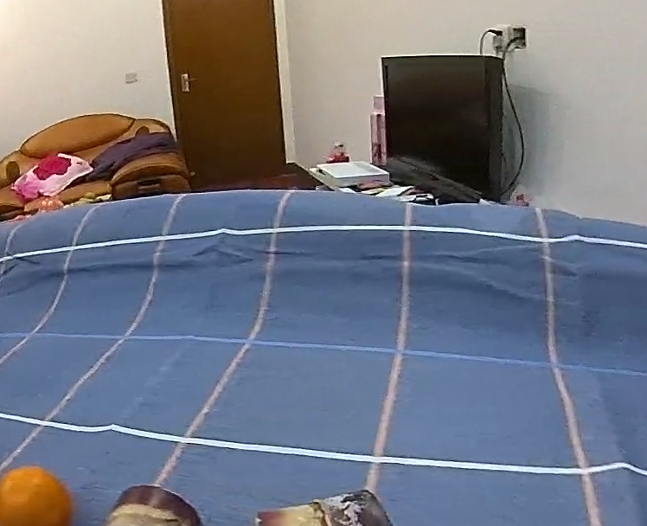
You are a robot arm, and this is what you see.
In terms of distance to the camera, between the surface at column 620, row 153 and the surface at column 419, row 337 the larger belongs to the surface at column 620, row 153.
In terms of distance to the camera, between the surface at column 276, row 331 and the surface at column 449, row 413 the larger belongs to the surface at column 276, row 331.
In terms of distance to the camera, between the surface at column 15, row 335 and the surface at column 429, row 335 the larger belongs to the surface at column 15, row 335.
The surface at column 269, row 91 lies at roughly 438 cm from the camera.
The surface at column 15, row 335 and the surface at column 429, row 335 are 30 cm apart.
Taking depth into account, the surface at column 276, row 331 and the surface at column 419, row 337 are 9 cm apart.
